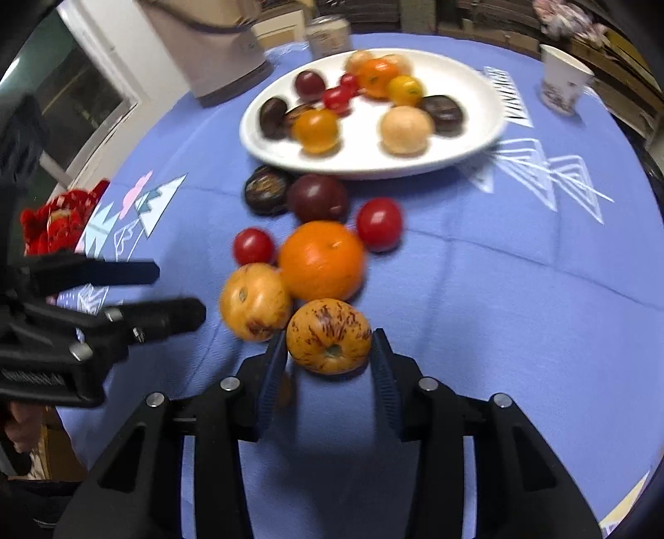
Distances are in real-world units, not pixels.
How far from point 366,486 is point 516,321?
0.13m

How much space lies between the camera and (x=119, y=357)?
0.224 ft

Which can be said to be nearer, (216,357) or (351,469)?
(351,469)

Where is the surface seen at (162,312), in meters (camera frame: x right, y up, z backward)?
(-0.071, -0.017, -0.091)

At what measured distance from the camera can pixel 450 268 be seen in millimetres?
145

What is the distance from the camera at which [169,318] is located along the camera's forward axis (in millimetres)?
94

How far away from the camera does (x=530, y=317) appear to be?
0.12 m

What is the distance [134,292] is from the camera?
20.9 cm

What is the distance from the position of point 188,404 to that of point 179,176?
29.5cm

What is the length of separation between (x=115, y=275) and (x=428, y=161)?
214 mm

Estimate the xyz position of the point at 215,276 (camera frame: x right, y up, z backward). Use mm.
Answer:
(-88, -3, -186)

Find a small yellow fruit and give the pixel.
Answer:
(285, 390)

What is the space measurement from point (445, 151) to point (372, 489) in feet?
0.78

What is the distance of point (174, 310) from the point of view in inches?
3.89

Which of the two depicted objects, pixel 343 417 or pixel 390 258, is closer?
pixel 343 417

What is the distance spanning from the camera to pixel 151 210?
25.9 centimetres

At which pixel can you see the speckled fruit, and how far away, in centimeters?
(328, 335), 10.6 centimeters

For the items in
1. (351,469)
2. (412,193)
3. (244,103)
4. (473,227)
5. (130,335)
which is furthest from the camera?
(244,103)

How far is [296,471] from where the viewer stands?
117 millimetres
